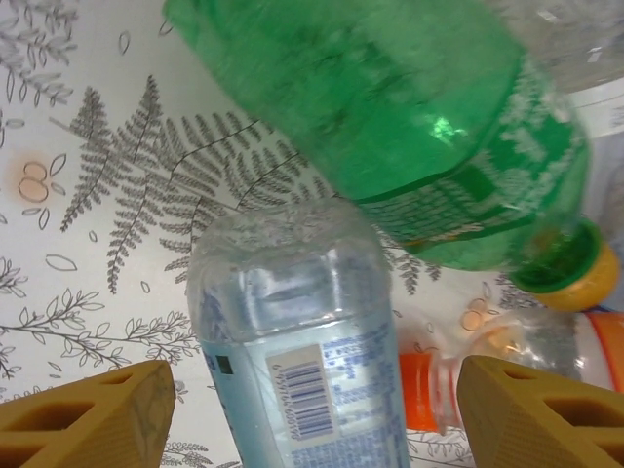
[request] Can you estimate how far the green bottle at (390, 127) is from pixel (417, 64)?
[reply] roughly 0.014 meters
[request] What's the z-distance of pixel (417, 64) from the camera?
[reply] roughly 0.085 meters
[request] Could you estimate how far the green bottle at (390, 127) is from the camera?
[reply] roughly 0.089 meters
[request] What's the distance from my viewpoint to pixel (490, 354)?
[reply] roughly 0.168 meters
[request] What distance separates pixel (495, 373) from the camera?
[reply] roughly 0.078 meters
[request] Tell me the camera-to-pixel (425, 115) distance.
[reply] roughly 0.086 meters
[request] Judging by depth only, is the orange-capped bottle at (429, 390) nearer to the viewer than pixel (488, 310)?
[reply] yep
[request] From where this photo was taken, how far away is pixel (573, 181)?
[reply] roughly 0.098 meters
